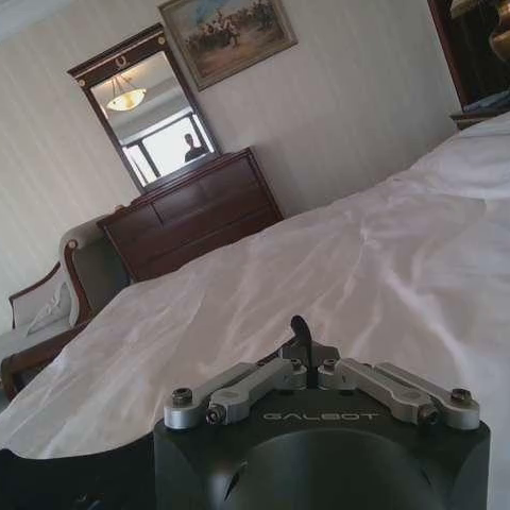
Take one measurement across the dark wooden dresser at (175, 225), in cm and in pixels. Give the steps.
Actual size ≈ 112.2 cm
Opposite edges: (119, 254), (264, 181)
Apparent size = √((264 - 119)² + (254 - 181)²) = 162 px
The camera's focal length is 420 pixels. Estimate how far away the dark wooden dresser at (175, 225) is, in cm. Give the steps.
Depth = focal length · actual size / apparent size = 420 · 112.2 / 162 = 290.9 cm
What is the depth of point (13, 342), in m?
2.806
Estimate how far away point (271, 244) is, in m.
1.140
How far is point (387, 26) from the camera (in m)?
2.966
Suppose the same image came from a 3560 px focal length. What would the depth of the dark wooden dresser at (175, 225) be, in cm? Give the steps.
Depth = focal length · actual size / apparent size = 3560 · 112.2 / 162 = 2465.6 cm
